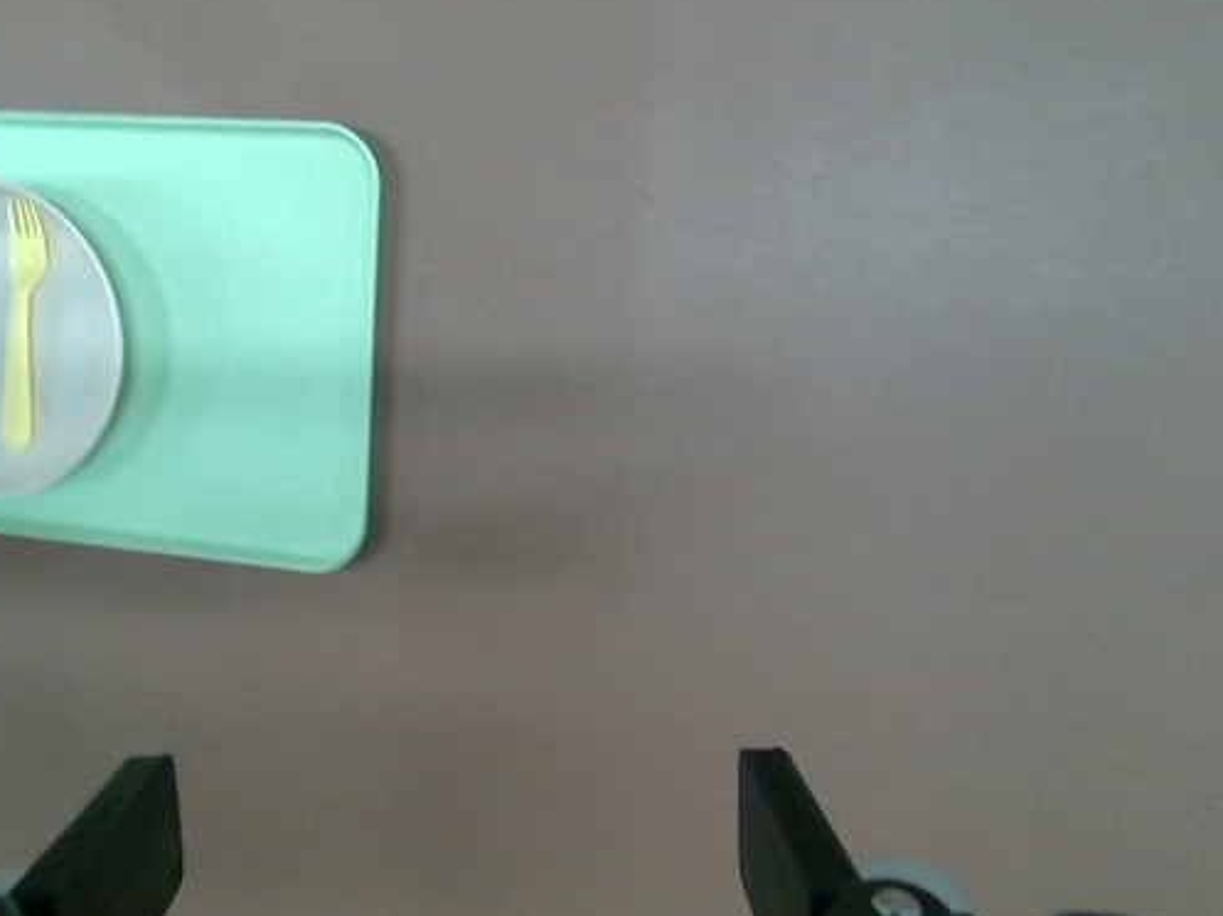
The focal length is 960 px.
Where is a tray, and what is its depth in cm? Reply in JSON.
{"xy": [247, 318], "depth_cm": 57.4}
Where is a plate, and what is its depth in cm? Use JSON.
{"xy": [79, 355], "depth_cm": 59.7}
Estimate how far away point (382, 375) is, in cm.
56.5
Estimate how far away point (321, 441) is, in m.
0.575
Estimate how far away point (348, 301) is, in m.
0.561
